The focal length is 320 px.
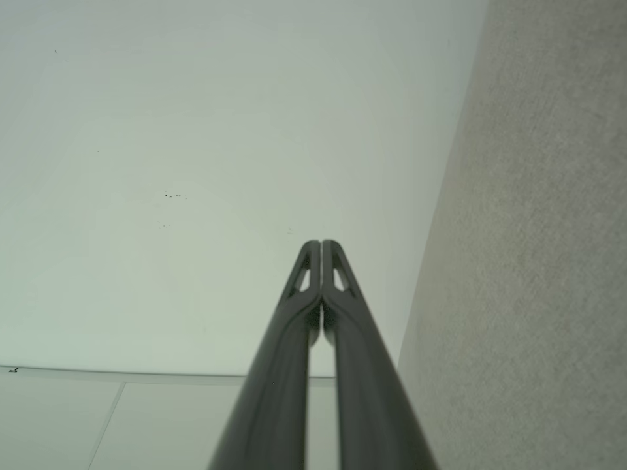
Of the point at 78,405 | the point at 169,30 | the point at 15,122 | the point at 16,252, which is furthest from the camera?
the point at 78,405

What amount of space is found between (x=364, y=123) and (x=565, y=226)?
1.472 ft

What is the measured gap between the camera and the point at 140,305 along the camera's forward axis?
89.7cm

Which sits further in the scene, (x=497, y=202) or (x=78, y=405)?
(x=78, y=405)

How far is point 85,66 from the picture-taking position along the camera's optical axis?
53.6 cm

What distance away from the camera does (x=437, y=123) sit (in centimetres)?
56.7

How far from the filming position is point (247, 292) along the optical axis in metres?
0.849

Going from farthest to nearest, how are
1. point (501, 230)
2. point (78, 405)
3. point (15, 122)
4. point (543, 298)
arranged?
1. point (78, 405)
2. point (15, 122)
3. point (501, 230)
4. point (543, 298)

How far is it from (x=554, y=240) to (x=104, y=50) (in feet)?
2.211

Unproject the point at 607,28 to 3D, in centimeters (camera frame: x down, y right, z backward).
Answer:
(-10.0, 14.3, -14.4)

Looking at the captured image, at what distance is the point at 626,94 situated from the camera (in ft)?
0.447

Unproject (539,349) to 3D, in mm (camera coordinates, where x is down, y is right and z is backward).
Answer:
(72, 141, -195)

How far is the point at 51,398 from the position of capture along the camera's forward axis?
95.7cm

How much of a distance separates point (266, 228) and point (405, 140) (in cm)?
34.9

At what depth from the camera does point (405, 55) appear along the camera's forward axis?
1.660 ft

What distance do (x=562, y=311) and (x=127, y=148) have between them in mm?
711

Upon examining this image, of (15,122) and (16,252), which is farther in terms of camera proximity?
(16,252)

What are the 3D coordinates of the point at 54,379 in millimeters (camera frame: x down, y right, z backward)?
(467, -835, -1009)

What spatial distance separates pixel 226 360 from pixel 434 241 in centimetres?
86.7

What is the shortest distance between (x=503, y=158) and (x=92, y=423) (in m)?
1.173

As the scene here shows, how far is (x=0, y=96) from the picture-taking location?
0.569m

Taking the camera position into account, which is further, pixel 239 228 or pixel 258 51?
pixel 239 228

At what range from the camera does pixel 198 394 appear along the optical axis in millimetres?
964
